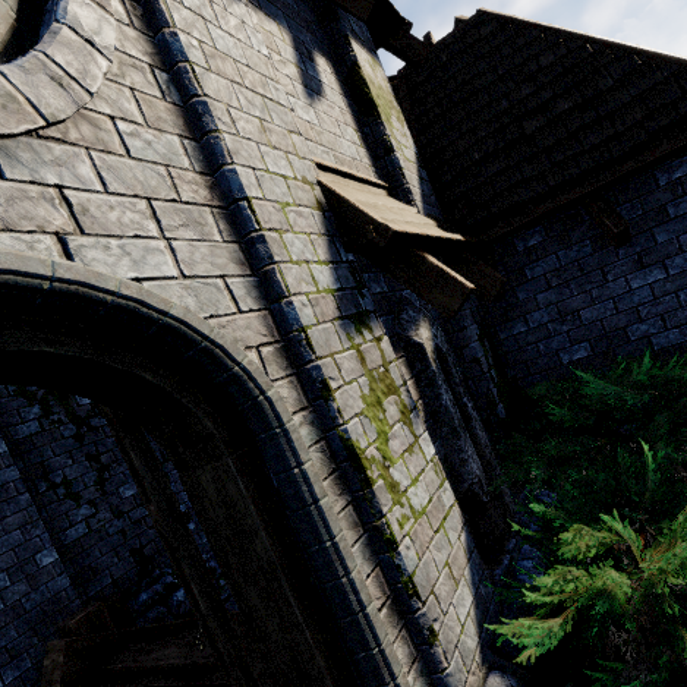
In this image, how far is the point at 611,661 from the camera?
2.43 meters

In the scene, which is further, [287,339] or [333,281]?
[333,281]

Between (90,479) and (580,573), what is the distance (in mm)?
6775

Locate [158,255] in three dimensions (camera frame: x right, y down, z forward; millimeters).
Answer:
(-766, -361, 2095)

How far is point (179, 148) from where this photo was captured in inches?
97.3

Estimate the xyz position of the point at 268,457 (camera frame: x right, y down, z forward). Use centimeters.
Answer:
(-33, 52, 212)

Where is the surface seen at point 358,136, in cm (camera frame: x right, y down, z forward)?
(18, -210, 498)

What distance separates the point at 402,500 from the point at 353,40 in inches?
195

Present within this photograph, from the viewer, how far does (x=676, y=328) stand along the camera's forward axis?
4.98m

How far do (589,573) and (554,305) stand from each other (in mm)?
3676

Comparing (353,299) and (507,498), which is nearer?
(353,299)

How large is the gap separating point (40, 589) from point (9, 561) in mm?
493

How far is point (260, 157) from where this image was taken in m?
2.84

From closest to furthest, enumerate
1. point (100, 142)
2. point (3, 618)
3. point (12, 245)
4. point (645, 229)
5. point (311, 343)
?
1. point (12, 245)
2. point (100, 142)
3. point (311, 343)
4. point (645, 229)
5. point (3, 618)

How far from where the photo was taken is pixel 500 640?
262cm

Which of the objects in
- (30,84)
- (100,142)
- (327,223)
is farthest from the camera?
(327,223)

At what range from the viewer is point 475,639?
278 cm

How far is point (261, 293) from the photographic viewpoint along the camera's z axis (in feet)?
8.38

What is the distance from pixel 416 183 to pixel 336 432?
12.4 ft

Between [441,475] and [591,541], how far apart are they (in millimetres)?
1030

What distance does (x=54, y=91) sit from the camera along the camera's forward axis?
76.7 inches

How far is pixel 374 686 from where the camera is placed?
2.05 m

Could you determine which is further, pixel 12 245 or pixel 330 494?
pixel 330 494
